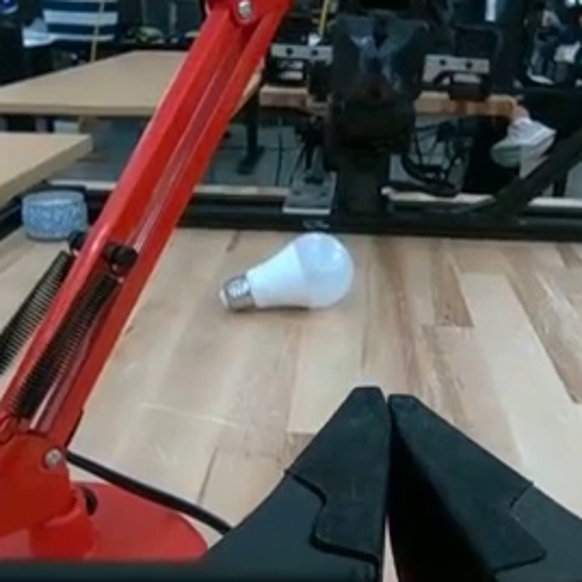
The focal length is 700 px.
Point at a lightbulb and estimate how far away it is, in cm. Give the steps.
Pixel: (297, 271)
Opposite edges: (244, 272), (352, 269)
Apparent span = √((352 - 244)² + (272 - 269)²) = 108 px
Physical span ≈ 8.4 cm
Distance = focal length · physical span / apparent span = 700 · 8.4 / 108 = 54.4 cm
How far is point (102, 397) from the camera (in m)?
0.417
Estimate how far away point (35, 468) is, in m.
0.218
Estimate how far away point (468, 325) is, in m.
0.514
